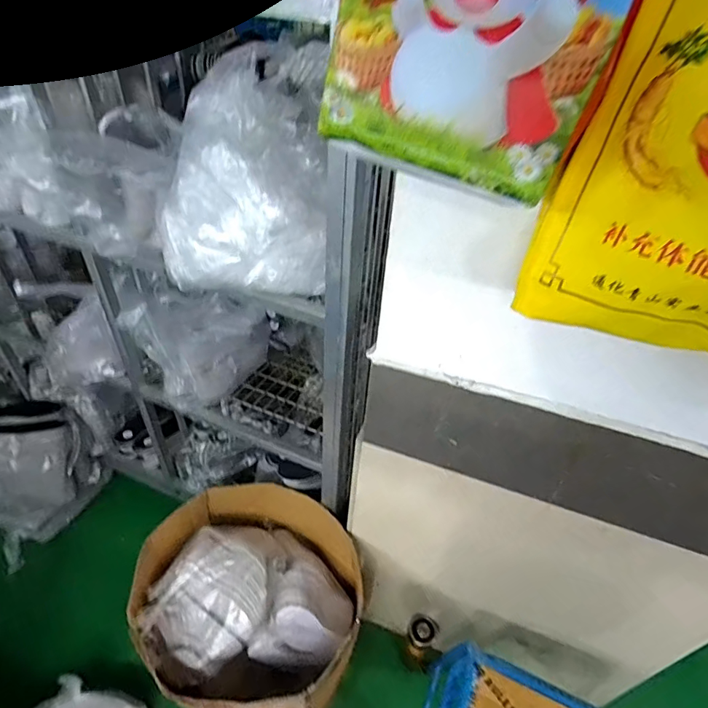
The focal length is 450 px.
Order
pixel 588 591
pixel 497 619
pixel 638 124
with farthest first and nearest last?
pixel 497 619 → pixel 588 591 → pixel 638 124

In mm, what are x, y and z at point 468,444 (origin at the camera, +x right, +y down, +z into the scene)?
(184, 146, 726)

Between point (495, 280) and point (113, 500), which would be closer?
point (495, 280)

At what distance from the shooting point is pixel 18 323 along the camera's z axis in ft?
4.112

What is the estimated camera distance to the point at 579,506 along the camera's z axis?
0.708 metres

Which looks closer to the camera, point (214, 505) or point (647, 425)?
point (647, 425)

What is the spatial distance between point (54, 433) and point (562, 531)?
1.335 meters

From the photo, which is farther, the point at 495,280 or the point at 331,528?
the point at 331,528

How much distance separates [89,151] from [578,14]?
0.739 m

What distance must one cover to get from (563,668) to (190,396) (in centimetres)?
105.4

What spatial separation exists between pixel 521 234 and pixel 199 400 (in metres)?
0.803

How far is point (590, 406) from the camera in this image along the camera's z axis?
0.606 m

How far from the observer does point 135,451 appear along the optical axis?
1348 millimetres

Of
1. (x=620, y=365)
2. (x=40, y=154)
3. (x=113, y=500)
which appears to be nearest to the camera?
(x=620, y=365)

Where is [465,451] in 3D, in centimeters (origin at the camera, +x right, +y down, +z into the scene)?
(18.2, 15.8, 73.4)

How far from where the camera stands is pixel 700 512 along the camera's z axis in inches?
25.48

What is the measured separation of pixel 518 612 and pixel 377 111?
3.470 feet

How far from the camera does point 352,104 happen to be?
0.343 m

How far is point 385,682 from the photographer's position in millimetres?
1157

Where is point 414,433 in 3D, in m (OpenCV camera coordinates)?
(0.100, 0.133, 0.751)

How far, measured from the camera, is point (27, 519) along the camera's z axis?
1.319 m

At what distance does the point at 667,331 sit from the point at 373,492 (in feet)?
2.098

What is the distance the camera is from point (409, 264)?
1.903 ft
